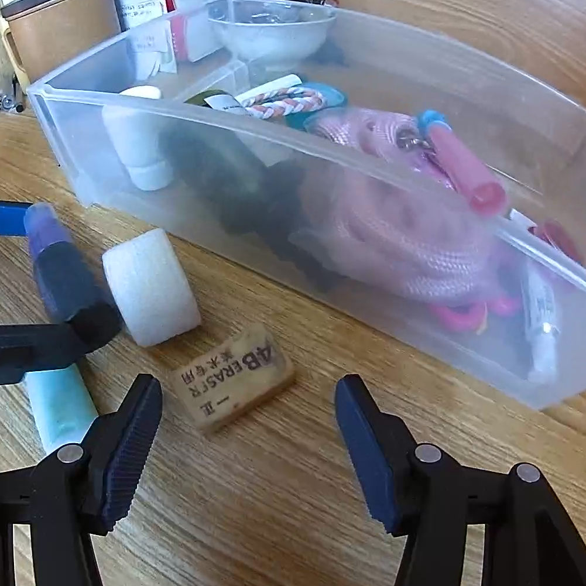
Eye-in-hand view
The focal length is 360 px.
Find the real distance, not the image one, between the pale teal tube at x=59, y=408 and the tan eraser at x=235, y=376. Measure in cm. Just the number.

6.4

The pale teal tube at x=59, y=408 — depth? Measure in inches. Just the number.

4.4

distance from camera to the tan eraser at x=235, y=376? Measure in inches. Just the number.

4.7

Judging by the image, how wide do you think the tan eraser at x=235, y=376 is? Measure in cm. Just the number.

2.5

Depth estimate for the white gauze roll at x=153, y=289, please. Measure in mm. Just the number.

114

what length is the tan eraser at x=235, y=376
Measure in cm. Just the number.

3.8

